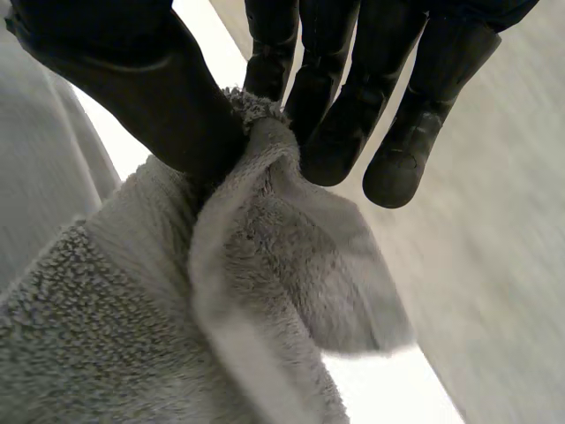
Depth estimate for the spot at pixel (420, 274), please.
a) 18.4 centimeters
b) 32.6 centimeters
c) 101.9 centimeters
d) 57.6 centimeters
d
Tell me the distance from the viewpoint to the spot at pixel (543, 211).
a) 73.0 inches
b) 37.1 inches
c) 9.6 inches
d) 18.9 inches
d
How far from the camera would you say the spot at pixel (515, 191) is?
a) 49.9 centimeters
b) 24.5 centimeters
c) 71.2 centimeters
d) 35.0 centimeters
a
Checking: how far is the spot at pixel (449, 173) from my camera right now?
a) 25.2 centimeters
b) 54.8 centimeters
b
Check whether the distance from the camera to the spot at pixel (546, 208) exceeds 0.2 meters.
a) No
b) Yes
b
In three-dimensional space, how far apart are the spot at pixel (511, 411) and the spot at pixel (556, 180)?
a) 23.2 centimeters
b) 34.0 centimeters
b
